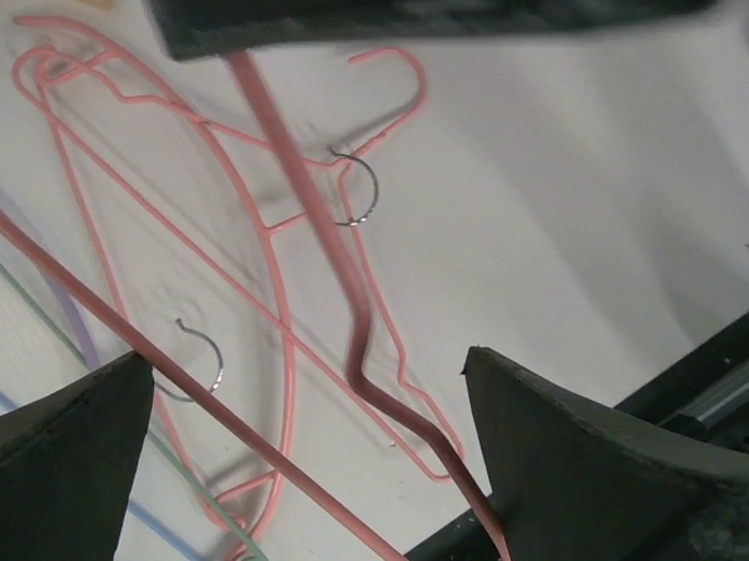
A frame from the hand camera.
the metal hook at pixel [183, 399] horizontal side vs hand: left
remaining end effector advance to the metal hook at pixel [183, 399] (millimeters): 103
